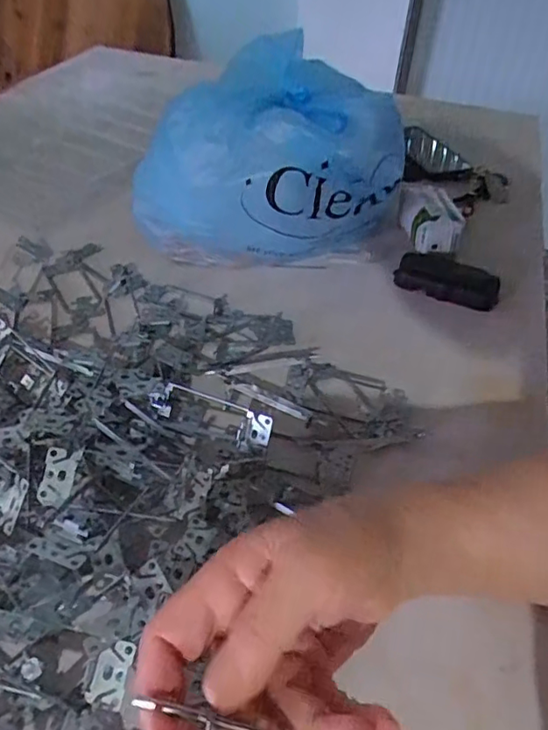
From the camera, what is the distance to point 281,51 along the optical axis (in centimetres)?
64.3

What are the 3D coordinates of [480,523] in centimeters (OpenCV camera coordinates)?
(11.5, 8.9, 31.7)

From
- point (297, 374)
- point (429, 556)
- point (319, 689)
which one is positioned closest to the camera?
point (319, 689)

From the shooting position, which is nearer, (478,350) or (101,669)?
(101,669)

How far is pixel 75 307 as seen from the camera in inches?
22.23

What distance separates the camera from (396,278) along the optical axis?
2.073ft

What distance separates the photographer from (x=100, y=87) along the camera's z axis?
0.997 m

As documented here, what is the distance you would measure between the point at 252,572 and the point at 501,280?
1.581 feet

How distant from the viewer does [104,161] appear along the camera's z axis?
741 mm

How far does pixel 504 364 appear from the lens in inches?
21.62

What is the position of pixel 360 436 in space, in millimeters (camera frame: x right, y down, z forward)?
(70, 58, 463)

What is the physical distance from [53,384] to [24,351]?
0.056 m

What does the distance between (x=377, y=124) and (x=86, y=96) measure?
605 millimetres

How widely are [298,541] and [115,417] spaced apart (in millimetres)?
227

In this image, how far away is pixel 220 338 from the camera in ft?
1.783

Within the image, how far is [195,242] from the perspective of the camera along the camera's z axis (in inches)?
24.07

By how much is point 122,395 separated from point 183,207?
255mm

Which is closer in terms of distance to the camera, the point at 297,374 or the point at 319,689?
the point at 319,689

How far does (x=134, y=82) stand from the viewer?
3.295ft

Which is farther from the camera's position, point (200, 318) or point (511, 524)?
point (200, 318)

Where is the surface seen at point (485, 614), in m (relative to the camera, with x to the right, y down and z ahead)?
(0.134, 0.158, 0.360)

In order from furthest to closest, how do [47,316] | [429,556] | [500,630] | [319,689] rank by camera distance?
[47,316], [500,630], [429,556], [319,689]

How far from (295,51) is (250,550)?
586mm
